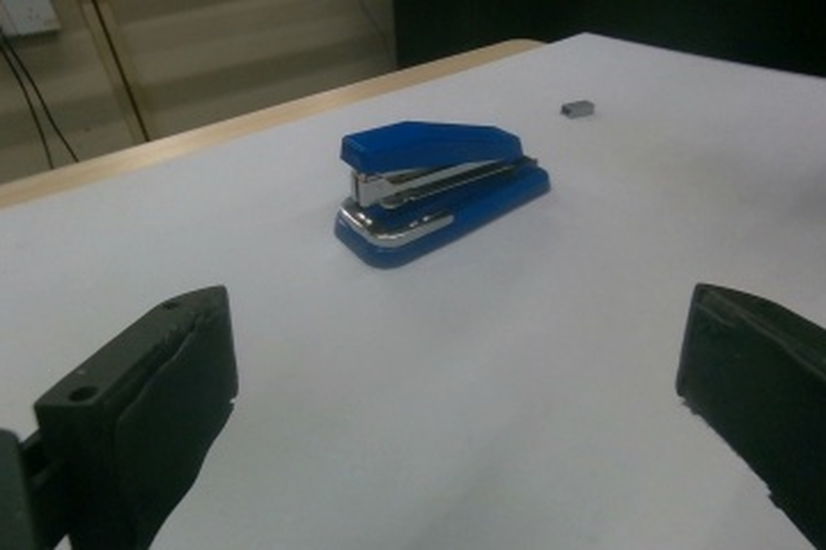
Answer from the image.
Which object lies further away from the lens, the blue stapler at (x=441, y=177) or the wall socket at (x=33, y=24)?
The wall socket, it's more distant.
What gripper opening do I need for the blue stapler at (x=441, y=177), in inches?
About 2.6 inches across.
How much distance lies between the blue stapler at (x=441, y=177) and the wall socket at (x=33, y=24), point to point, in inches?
The distance is about 50.4 inches.
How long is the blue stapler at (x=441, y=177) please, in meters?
Maybe 0.113 meters.
